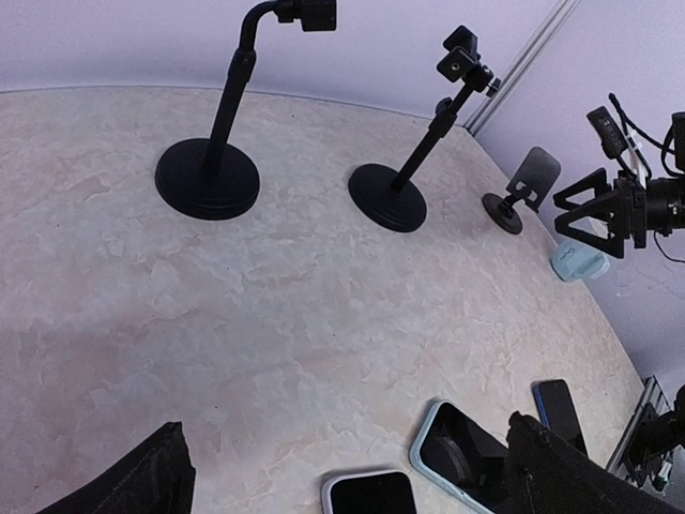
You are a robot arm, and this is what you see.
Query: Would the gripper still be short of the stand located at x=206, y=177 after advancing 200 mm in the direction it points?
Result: Yep.
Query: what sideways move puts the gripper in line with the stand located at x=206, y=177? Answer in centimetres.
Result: Left: 13.8 cm.
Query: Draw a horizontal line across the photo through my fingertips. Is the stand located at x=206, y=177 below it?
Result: Nope.
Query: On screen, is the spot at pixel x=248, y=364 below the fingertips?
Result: Nope.
